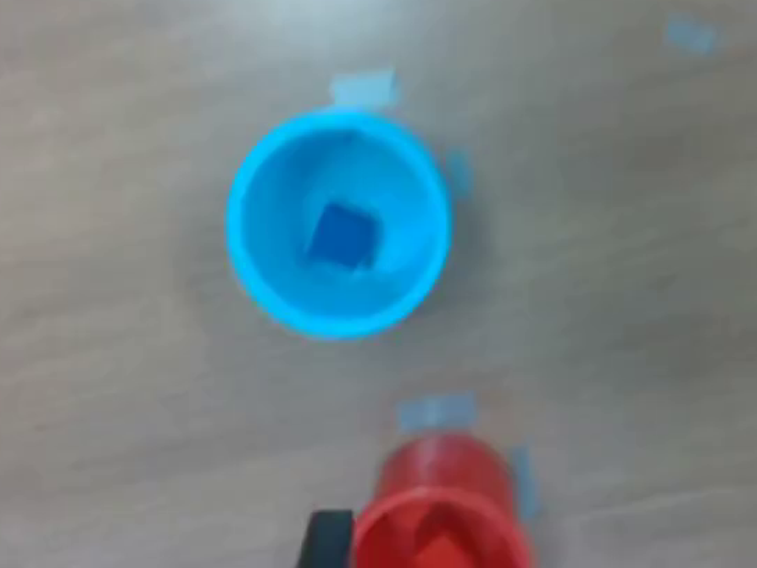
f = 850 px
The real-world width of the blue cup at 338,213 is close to 10.0 cm.
